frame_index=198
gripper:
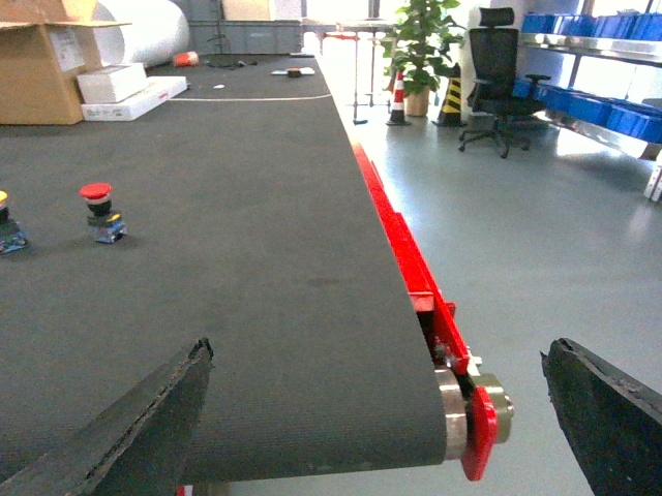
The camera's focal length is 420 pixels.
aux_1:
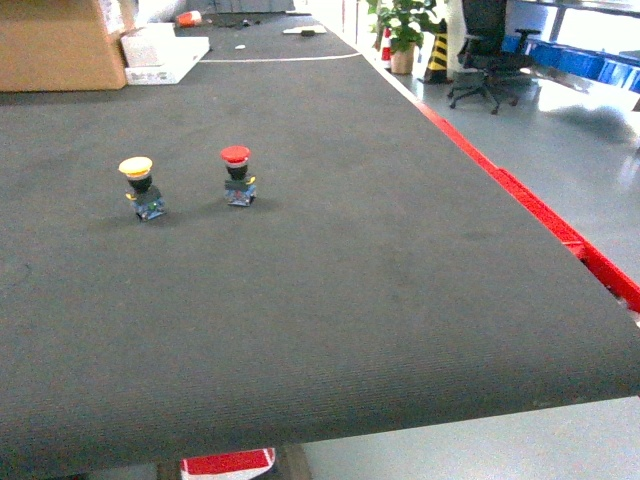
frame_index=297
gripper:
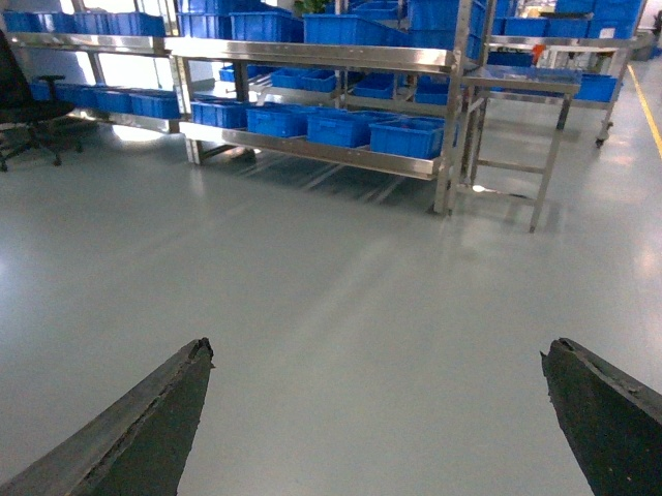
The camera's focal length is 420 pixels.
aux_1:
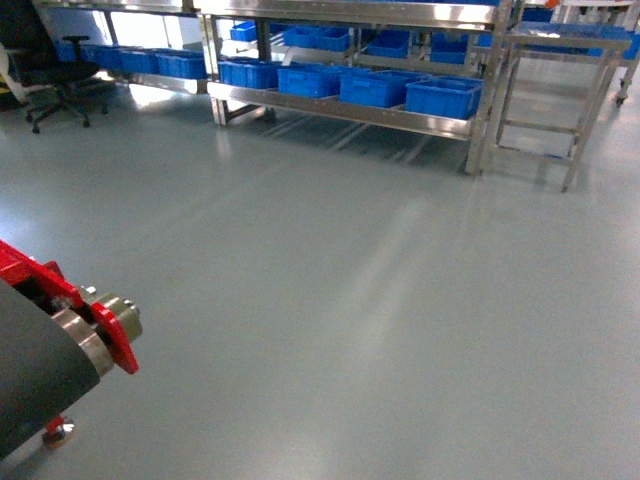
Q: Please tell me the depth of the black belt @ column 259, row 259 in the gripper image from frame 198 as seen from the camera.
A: I'd say 557 millimetres.
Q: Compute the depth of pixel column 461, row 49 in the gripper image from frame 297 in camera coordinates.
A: Roughly 2014 millimetres.
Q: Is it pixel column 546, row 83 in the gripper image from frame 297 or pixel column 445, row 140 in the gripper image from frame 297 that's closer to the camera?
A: Pixel column 546, row 83 in the gripper image from frame 297 is closest.
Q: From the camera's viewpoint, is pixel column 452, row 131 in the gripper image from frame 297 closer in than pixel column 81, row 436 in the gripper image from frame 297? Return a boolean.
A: False
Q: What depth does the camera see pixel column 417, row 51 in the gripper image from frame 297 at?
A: Estimated at 2011 millimetres.
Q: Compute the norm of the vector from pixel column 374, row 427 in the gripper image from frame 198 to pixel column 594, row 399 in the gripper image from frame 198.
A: approx 302 millimetres
